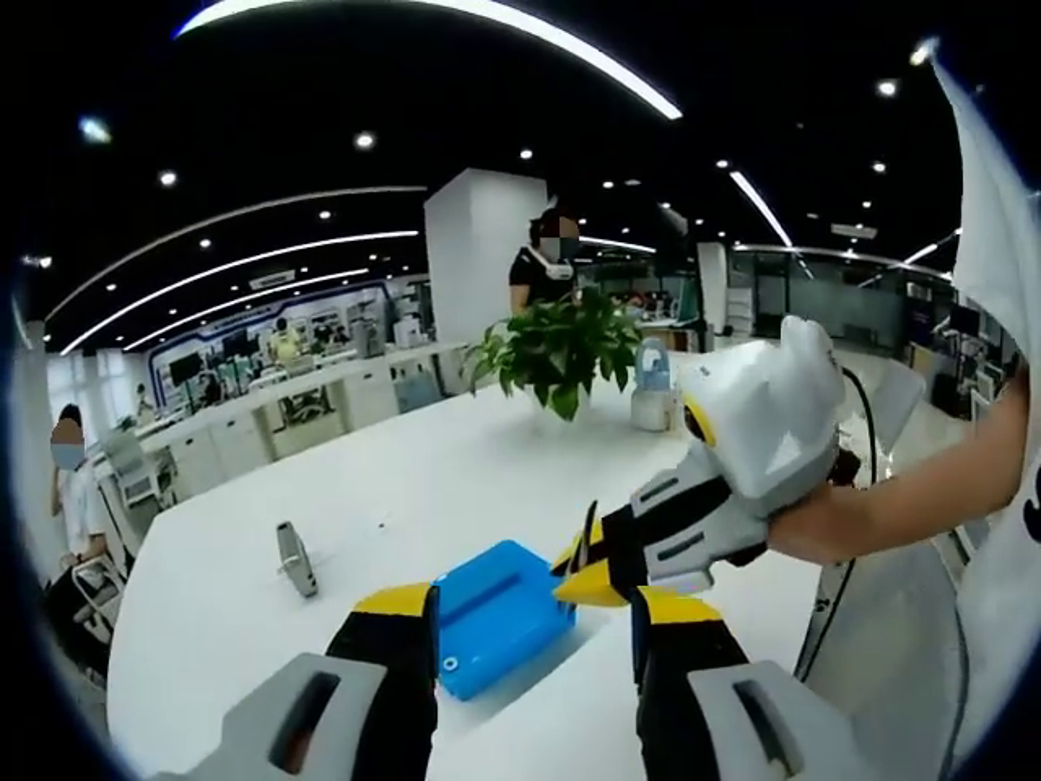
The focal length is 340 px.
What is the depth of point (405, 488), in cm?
62.3
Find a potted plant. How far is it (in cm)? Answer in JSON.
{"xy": [550, 350], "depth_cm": 64.2}
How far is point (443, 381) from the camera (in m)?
3.79
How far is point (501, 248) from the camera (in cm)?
286.5
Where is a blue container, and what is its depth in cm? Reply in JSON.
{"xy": [500, 610], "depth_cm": 34.4}
